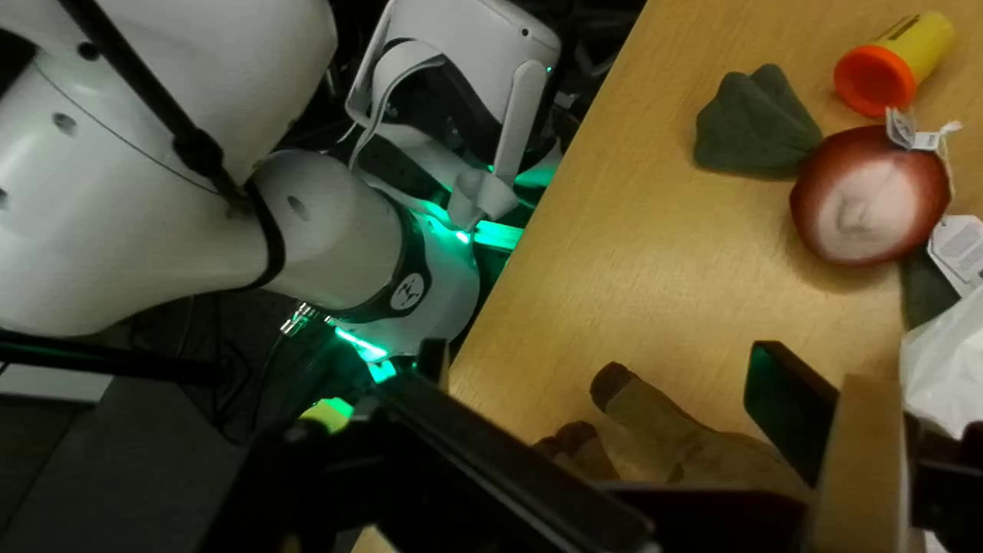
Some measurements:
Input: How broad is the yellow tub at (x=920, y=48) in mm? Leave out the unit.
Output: 44
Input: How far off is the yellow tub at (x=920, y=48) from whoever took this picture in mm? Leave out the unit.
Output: 355
